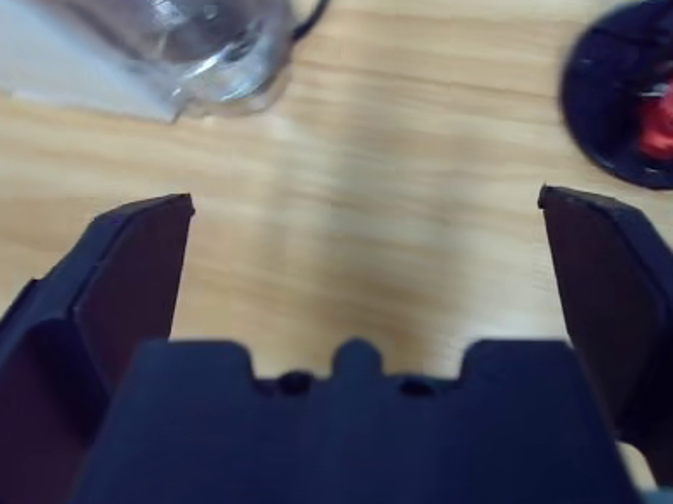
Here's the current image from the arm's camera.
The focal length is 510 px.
Pixel (9, 283) is how far from the camera? No need to be exact. Answer in a sentence.

The distance from the camera to pixel (9, 283) is 33 centimetres.

As seen in the photo, which lies farther from the camera: pixel (256, 160) or pixel (182, 24)? Answer in a sentence.

Between pixel (256, 160) and pixel (182, 24), the greater distance from the camera belongs to pixel (256, 160).

Pixel (667, 427) or pixel (321, 42): which one is nearer the camera? Answer in a sentence.

Of pixel (667, 427) and pixel (321, 42), the one in front from the camera's view is pixel (667, 427).

Compared with pixel (139, 297), is pixel (403, 86) farther from the camera?

yes

